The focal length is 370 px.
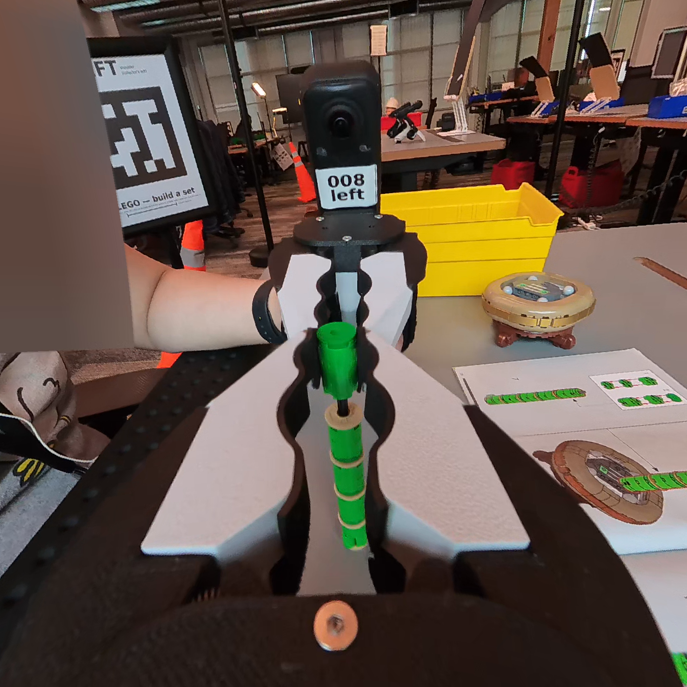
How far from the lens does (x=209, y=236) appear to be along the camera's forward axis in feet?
12.556

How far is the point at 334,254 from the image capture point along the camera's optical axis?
231 millimetres

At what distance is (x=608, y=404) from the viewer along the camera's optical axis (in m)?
0.301

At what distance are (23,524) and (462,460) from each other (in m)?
0.310

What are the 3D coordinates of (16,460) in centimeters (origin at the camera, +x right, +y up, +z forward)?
(-23.0, -8.3, 25.9)

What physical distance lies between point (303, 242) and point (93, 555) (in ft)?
0.651

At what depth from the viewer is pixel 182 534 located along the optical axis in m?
0.064

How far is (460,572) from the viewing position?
0.198 ft

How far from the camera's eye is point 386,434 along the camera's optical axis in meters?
0.089

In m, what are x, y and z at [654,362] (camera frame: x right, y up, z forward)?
(0.285, -0.018, 0.343)

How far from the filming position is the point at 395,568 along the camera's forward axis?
204 mm

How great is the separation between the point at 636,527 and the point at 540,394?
132 millimetres

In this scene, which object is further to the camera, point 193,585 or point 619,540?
point 619,540

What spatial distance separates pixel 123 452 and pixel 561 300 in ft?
1.318

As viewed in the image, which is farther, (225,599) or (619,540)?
(619,540)

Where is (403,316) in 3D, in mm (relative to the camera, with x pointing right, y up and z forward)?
(29, 12, 180)

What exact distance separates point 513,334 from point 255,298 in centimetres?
26.0

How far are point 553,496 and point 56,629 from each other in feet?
0.277

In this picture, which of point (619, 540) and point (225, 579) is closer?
point (225, 579)

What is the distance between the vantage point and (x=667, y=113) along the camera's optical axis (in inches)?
87.73

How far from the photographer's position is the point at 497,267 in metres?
0.476
